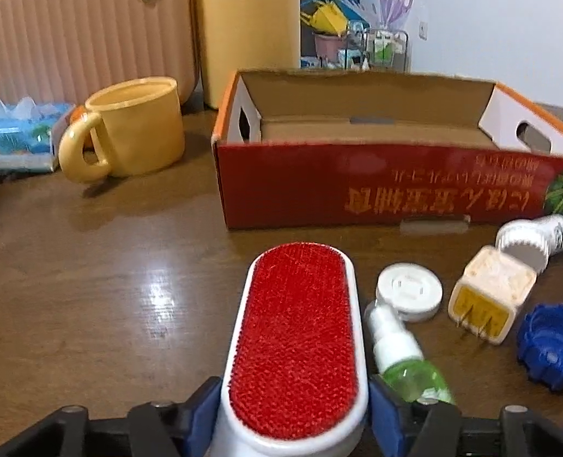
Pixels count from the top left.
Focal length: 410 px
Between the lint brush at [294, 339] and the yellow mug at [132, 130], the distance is 28.9 cm.
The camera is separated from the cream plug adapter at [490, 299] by 19.7 cm.
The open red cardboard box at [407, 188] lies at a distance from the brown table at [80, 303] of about 23.9 cm.
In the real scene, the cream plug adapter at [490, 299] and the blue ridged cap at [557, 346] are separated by 5.6 cm, point to point.
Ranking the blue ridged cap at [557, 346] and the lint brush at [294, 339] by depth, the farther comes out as the blue ridged cap.
